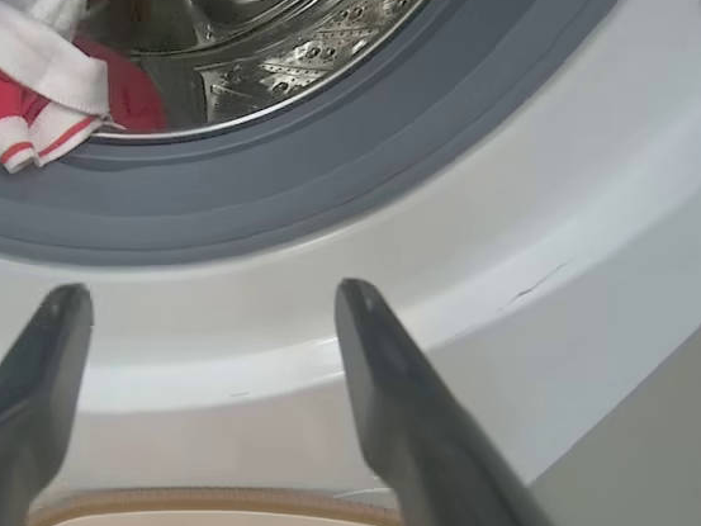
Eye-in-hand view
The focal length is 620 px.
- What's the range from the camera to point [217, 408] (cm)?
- roughly 30.5 centimetres
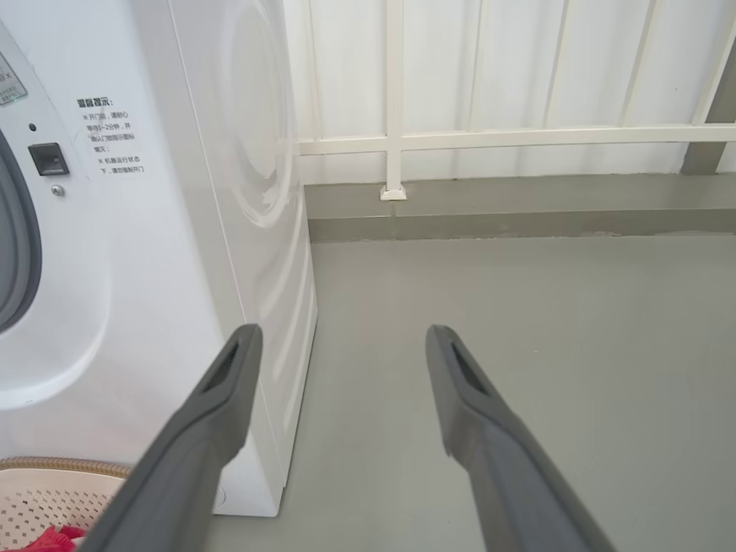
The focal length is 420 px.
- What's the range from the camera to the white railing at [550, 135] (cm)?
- roughly 106.9 centimetres
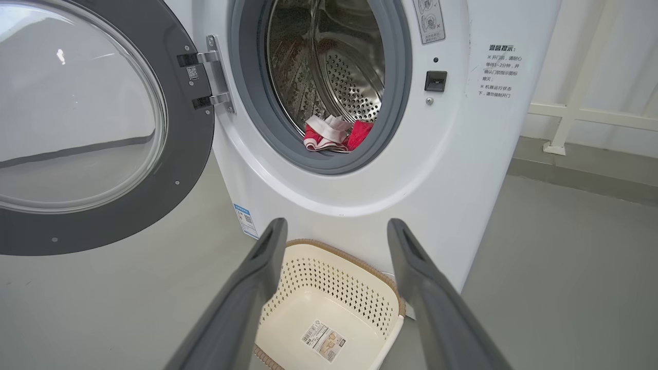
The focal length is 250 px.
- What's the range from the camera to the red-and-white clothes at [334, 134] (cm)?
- roughly 51.1 centimetres
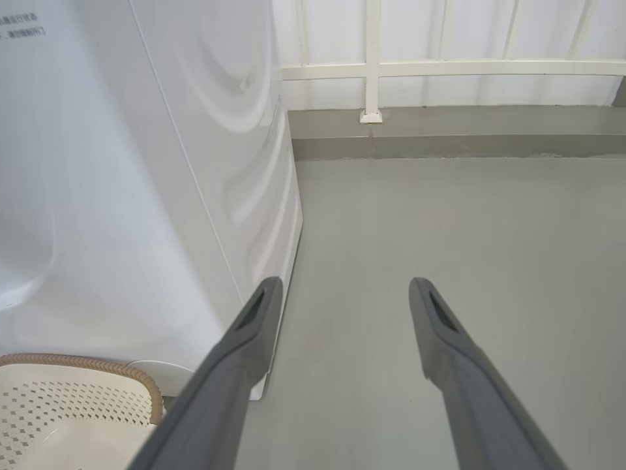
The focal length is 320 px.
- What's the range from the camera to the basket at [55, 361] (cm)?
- roughly 38.8 centimetres
